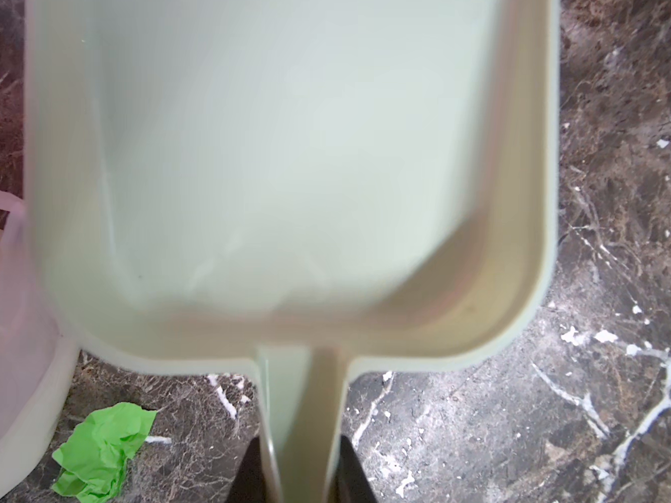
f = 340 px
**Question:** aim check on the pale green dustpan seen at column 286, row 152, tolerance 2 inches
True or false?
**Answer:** False

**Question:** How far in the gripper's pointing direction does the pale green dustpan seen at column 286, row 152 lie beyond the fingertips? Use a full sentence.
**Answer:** Looking down the gripper's axis, the fingertips are behind the pale green dustpan seen at column 286, row 152 by 36 millimetres.

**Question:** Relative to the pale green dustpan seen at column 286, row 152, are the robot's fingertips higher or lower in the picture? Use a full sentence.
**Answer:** In the picture, the robot's fingertips appear lower than the pale green dustpan seen at column 286, row 152.

